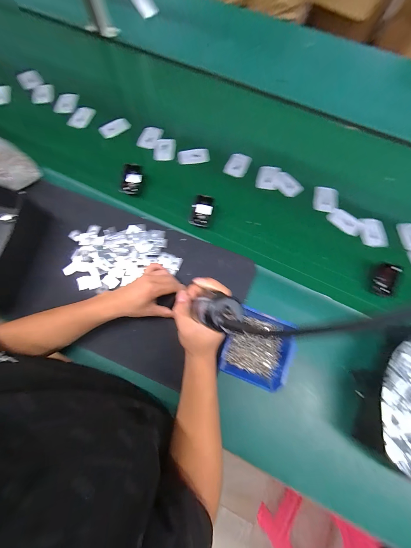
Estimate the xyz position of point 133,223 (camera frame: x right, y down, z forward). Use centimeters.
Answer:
(-16.4, -11.5, 49.6)

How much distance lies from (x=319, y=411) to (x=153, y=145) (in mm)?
728

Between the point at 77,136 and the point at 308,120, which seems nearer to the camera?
the point at 77,136

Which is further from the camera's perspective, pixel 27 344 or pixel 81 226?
pixel 81 226

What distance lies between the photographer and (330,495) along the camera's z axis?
369 mm

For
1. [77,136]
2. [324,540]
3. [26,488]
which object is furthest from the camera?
[324,540]

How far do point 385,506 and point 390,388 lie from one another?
0.186m

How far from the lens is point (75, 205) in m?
0.496

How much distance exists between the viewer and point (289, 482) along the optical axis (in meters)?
0.376

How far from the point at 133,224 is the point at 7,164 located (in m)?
0.327

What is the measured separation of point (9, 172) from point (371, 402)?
2.924 ft

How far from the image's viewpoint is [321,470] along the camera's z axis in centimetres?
38.0

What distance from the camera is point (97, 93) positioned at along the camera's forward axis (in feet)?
2.750

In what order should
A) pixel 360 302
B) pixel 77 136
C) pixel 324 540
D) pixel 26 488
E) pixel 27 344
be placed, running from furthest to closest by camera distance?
1. pixel 324 540
2. pixel 77 136
3. pixel 360 302
4. pixel 27 344
5. pixel 26 488

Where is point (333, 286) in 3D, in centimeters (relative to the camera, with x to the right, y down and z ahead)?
(28.1, 2.7, 48.1)

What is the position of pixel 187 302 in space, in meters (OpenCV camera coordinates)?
(-0.024, 0.037, 0.284)

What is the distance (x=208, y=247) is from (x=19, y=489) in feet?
1.394

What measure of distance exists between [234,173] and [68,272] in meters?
0.459

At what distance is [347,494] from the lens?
368 millimetres

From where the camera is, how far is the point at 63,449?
18.2 centimetres

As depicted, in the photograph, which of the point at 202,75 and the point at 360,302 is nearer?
the point at 360,302

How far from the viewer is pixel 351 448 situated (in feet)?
1.265

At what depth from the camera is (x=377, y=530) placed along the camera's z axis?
352 mm
